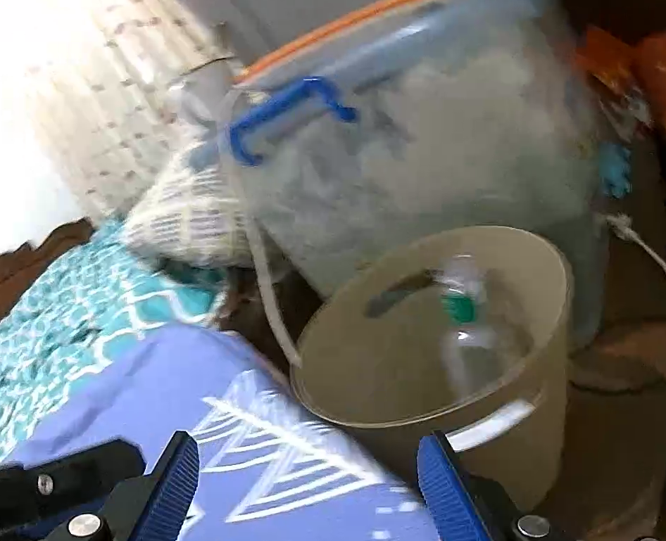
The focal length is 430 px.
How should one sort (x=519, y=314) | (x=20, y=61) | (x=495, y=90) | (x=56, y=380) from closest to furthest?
1. (x=495, y=90)
2. (x=519, y=314)
3. (x=56, y=380)
4. (x=20, y=61)

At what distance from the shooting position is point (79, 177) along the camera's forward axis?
2184 mm

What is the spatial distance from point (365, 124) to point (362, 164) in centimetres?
4.6

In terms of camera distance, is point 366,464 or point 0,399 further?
point 0,399

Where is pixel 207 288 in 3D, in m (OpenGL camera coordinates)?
(-0.224, -0.028, -0.758)

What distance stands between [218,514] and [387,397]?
0.204 m

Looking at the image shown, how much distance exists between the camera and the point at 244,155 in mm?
445

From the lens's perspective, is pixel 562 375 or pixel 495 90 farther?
pixel 495 90

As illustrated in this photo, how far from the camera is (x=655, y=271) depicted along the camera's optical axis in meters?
0.466

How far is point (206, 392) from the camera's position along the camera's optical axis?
14.59 inches

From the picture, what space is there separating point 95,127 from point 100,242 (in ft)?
2.085

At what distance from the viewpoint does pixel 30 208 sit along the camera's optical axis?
2.068m

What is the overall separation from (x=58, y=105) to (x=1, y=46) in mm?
677

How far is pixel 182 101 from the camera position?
467 millimetres

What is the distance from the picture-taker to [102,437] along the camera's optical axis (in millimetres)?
423

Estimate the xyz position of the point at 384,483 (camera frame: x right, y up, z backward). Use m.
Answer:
(0.024, -0.094, -0.176)

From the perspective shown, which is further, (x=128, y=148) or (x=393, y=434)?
(x=128, y=148)

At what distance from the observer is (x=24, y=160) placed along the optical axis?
205.2cm

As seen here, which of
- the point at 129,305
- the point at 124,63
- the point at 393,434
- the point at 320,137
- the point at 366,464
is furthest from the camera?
the point at 124,63

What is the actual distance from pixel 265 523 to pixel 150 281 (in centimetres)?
71.4

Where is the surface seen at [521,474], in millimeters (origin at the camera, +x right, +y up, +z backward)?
(148, -150, -285)

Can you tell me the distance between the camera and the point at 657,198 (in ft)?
1.891

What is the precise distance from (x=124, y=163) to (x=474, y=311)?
1.913 metres
